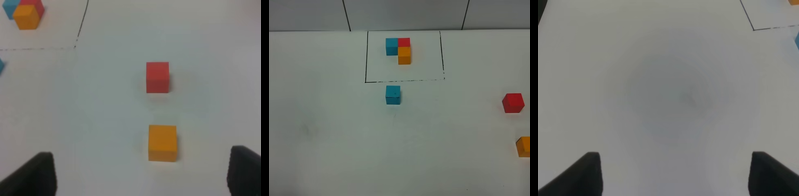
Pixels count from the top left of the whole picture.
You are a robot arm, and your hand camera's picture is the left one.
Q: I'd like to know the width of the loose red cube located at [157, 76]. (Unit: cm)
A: about 3.9 cm
